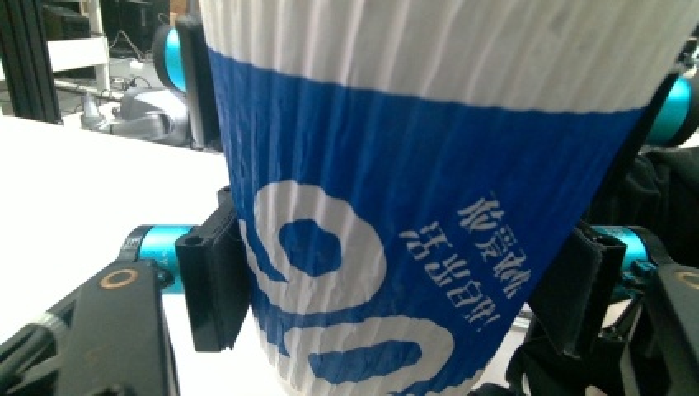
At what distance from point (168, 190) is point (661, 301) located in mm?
437

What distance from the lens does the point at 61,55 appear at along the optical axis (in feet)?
6.061

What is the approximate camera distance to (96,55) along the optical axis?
6.883 feet

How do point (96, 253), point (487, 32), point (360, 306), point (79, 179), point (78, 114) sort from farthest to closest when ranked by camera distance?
point (78, 114)
point (79, 179)
point (96, 253)
point (360, 306)
point (487, 32)

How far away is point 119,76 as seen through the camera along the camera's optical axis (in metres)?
2.606

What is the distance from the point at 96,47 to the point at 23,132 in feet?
6.838

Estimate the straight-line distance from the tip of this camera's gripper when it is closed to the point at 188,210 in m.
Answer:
0.329

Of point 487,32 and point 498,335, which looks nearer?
point 487,32

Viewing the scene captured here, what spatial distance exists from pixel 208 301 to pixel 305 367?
2.4 centimetres

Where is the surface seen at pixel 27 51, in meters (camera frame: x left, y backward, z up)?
(0.894, -0.986, 0.404)

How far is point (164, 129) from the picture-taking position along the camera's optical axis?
5.622 ft

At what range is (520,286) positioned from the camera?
61 mm

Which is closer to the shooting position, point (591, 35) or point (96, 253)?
point (591, 35)

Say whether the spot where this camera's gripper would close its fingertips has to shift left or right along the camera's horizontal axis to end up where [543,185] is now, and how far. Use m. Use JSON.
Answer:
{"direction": "right", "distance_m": 0.017}

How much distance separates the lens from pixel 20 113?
1041mm

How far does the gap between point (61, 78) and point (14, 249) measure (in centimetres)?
265.0

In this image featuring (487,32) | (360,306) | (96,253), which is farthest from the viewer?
(96,253)

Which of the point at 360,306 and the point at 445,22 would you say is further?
the point at 360,306

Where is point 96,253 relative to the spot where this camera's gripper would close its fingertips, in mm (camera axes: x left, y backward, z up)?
(226, -190, -40)

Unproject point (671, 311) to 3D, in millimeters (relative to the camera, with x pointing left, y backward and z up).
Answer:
(-54, -60, -19)

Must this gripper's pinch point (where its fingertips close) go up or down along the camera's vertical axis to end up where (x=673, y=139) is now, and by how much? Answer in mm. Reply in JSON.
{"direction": "up", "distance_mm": 19}

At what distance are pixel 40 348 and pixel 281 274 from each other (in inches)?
1.55

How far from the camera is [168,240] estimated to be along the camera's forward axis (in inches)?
3.06

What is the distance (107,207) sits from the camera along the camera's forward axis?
362 millimetres

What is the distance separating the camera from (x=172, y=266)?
0.249 feet

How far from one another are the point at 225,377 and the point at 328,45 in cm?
24.8

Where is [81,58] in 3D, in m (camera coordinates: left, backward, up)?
(1.503, -1.987, 0.781)
